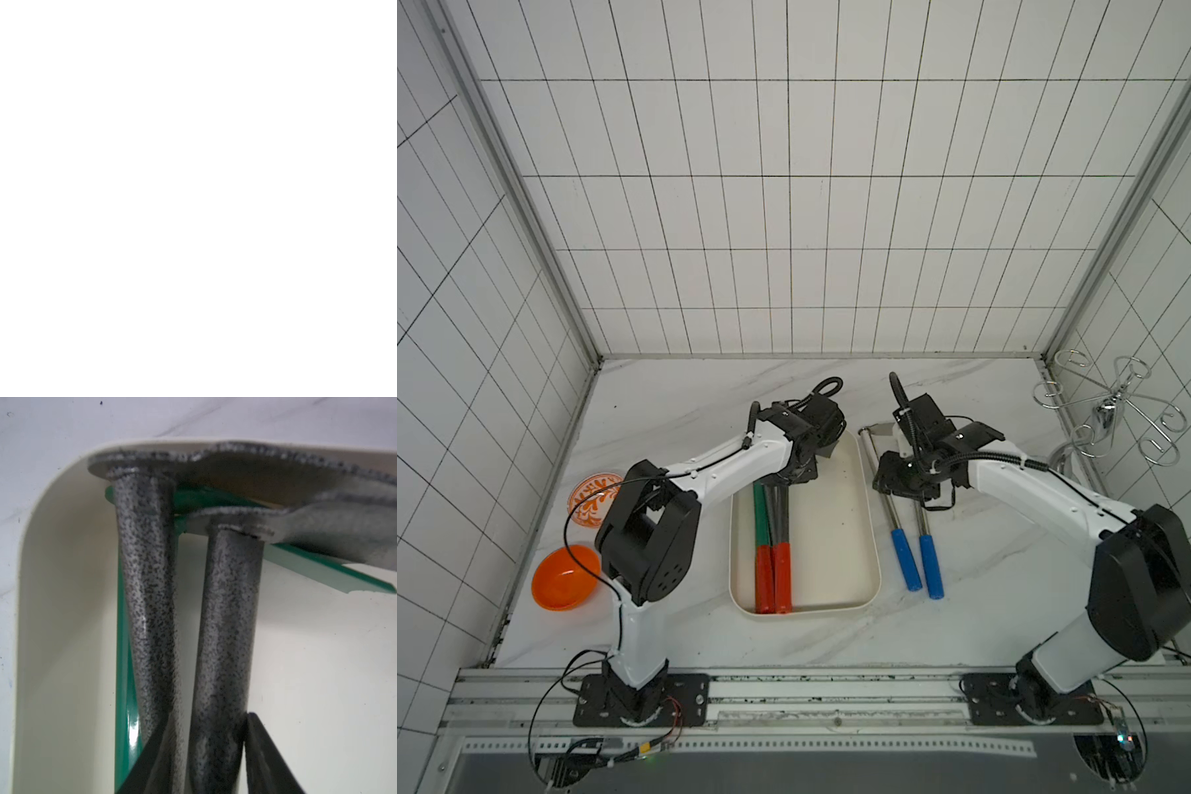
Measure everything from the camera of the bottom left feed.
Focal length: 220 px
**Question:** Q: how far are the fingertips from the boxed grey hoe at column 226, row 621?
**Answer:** approx 46 millimeters

